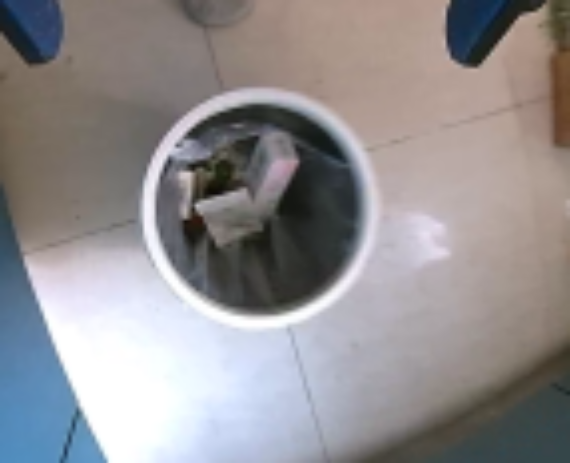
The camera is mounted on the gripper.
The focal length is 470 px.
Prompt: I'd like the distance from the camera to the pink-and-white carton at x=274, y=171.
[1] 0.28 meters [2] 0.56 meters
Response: 2

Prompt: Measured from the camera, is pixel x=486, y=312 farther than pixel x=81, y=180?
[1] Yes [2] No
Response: 1

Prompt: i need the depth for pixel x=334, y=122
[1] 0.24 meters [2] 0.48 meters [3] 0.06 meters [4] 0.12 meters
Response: 2

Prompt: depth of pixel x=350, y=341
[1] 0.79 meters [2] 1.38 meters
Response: 1

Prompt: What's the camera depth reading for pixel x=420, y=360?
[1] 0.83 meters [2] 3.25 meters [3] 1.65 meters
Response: 1

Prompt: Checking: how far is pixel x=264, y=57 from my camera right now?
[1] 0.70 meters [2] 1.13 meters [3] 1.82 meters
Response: 1

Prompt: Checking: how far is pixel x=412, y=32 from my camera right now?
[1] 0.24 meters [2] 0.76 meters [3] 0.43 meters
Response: 2

